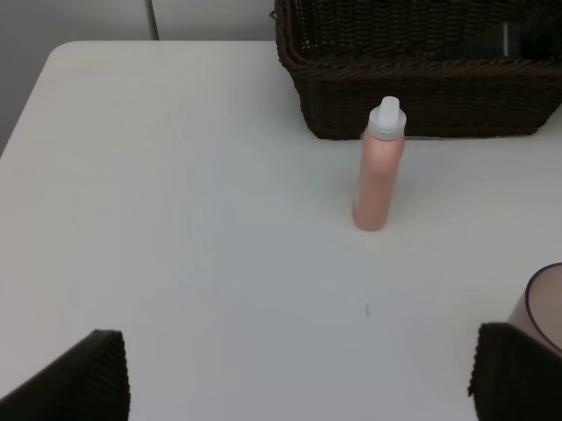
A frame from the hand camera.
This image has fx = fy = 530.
Q: Shifting the mauve cup which way, right or left in the camera view, would widen the horizontal gap between it and the bottle at (383, 142)?
A: right
Q: Would turning the camera right swing it toward or away from the mauve cup?
A: toward
Q: If the image were mirrored left to right before planning, on which side, right or left, would the bottle at (383, 142) appear?
A: left
